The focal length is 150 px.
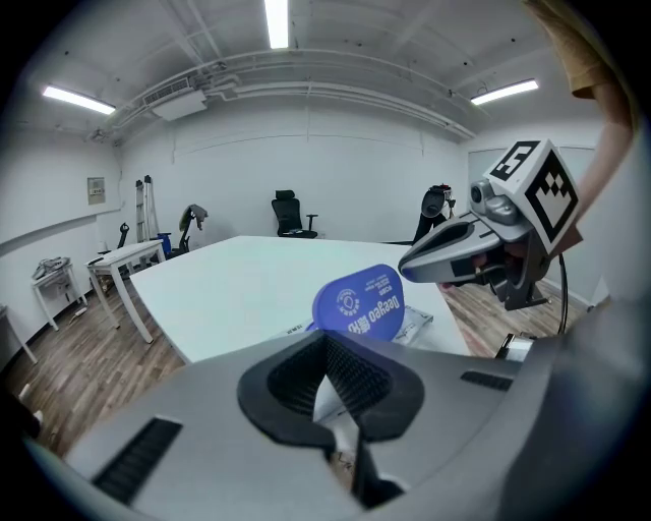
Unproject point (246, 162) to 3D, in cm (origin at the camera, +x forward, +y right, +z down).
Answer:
(229.4, -135.4, -168.3)

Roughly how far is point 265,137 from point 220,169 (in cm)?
99.7

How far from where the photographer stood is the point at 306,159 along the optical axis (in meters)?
2.453

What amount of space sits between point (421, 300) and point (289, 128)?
317.9cm

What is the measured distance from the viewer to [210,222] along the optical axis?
249.2cm

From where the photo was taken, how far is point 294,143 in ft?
7.644

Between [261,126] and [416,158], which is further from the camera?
[416,158]

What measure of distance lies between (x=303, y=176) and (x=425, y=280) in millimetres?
2853

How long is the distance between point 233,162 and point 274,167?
0.760 metres

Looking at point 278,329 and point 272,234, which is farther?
point 272,234

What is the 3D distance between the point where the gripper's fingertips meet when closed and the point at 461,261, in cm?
13.0

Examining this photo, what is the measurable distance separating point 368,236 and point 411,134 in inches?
97.74

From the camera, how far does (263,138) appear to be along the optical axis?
2209 mm

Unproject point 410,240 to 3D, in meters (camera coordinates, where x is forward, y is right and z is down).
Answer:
(3.319, 2.056, -0.391)

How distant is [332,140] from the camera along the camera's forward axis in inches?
94.46

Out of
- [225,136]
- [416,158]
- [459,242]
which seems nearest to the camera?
[459,242]

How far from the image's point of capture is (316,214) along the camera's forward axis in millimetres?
2814

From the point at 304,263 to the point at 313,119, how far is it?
3.088 meters

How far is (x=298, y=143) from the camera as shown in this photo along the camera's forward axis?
2340 mm

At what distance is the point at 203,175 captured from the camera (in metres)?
2.201

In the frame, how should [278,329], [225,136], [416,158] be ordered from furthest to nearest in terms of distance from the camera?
[416,158] → [225,136] → [278,329]

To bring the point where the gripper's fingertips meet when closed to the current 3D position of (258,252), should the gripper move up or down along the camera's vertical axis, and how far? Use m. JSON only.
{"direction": "up", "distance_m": 0.069}

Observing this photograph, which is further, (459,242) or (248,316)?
(248,316)

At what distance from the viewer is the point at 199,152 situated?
2034 mm

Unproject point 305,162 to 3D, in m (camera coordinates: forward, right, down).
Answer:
(2.469, -0.313, -1.696)

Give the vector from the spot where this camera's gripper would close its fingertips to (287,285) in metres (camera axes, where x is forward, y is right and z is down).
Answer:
(0.204, -0.083, 0.006)

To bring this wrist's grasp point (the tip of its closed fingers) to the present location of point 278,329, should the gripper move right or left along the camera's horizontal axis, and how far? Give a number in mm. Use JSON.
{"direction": "left", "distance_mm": 70}
